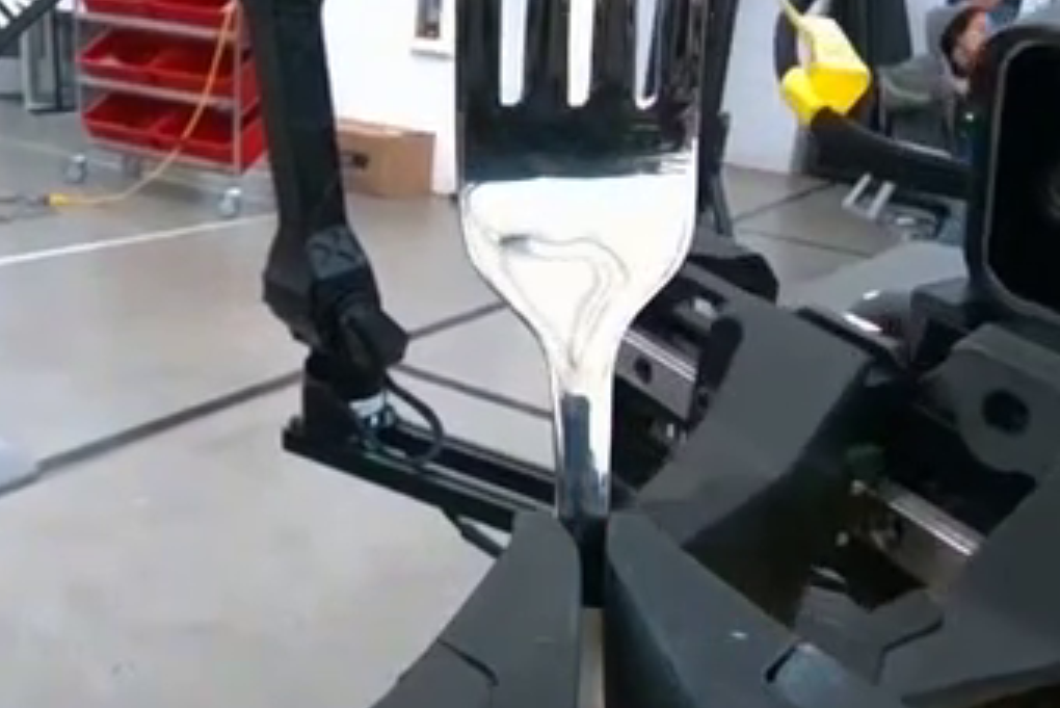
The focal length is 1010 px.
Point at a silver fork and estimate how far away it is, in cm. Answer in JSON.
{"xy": [578, 201], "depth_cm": 10.9}
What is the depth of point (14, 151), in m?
5.36
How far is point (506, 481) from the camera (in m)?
0.73
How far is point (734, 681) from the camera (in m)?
0.07
